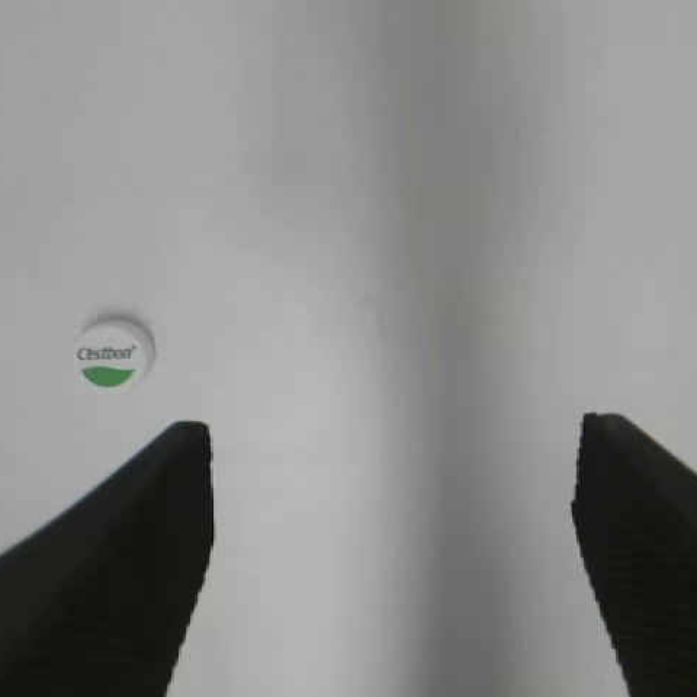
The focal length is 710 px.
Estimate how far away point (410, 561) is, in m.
0.32
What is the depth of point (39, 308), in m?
0.29
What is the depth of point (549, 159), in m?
0.29
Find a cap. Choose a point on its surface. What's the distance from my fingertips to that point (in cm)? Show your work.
Where the fingertips would meet: pixel (395, 471), depth ≈ 12.1 cm
Cap: pixel (115, 353), depth ≈ 29.8 cm
Ahead = object depth - fingertip depth = 29.8 - 12.1 = 17.7 cm
Right of the fingertips ≈ -11.8 cm
Down from the fingertips ≈ -1.2 cm
Straight-line distance = √(ahead² + right² + down²) = √(17.7² + (-11.8)² + (-1.2)²) = 21.3 cm
